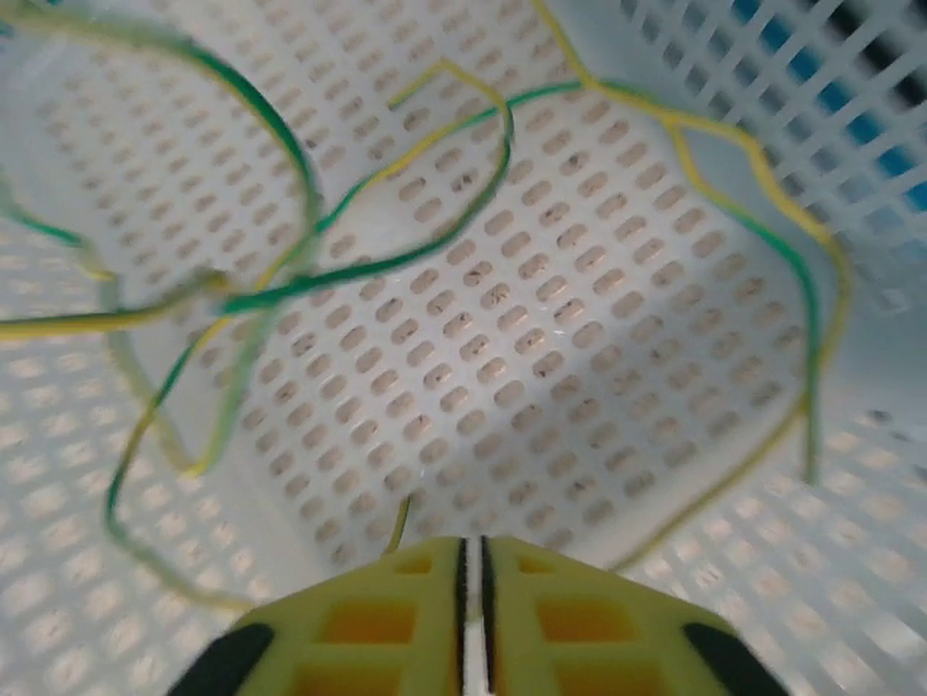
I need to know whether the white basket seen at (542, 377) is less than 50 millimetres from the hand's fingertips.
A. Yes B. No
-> B
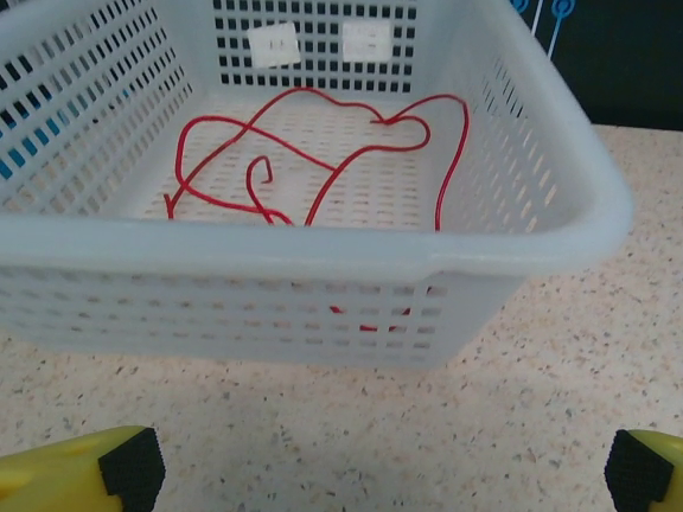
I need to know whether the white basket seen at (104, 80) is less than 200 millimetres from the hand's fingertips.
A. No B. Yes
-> A
